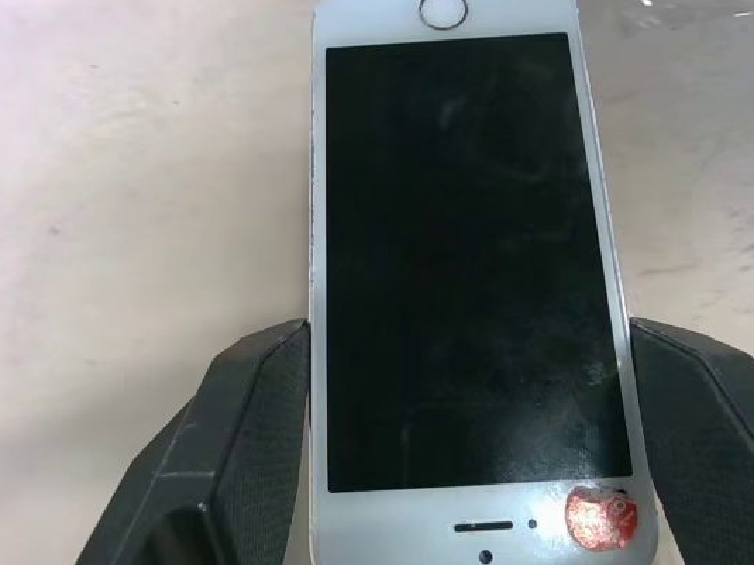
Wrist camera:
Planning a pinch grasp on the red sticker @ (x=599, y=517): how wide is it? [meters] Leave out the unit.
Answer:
0.012
